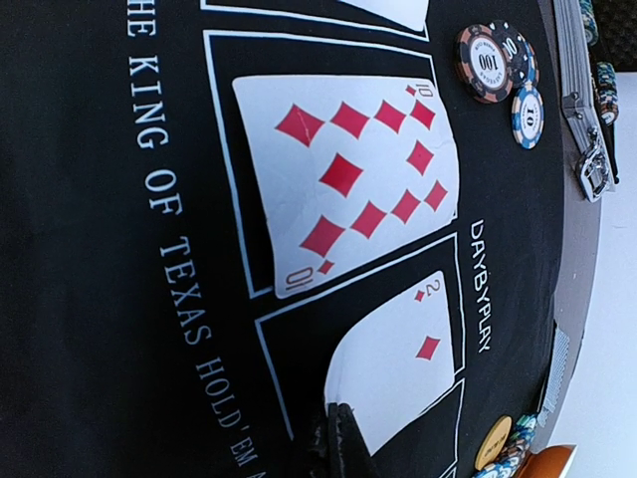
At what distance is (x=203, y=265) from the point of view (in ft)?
0.252

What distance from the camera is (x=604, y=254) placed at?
0.409 metres

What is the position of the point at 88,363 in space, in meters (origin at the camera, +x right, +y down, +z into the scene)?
(-0.053, 0.029, 0.060)

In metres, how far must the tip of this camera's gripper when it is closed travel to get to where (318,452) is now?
0.026

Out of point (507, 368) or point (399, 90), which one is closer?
point (399, 90)

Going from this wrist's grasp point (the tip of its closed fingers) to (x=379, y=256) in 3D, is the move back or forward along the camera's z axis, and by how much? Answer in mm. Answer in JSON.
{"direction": "forward", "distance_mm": 19}

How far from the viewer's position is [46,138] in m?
0.052

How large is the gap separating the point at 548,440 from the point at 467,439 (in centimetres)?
41.7

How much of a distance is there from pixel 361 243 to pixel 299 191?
29 mm

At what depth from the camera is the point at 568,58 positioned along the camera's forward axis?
24.2 centimetres

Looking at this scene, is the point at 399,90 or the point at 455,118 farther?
the point at 455,118

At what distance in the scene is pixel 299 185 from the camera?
0.086 metres

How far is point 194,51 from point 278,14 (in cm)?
2.9

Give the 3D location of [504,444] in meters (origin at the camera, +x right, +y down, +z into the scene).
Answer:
(0.152, 0.175, 0.219)

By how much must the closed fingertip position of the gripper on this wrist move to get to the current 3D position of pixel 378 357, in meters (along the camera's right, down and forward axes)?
(0.018, -0.011, 0.023)

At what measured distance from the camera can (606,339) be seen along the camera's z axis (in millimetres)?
380

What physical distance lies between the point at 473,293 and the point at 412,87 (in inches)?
3.86

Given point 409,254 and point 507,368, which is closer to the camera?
point 409,254

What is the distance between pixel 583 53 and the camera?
0.228 metres

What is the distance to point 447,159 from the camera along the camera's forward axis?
0.122m

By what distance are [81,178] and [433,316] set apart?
0.130 m

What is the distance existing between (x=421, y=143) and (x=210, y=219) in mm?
76

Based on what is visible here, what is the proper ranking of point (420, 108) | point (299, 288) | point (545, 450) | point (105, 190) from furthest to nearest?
point (545, 450) > point (420, 108) > point (299, 288) > point (105, 190)

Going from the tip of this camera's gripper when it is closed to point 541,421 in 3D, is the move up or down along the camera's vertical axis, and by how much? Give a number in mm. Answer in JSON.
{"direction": "down", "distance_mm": 122}

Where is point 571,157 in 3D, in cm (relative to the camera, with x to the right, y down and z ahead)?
(25.0, -7.9, 27.1)

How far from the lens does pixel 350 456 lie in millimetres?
63

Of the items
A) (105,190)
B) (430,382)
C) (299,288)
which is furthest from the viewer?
(430,382)
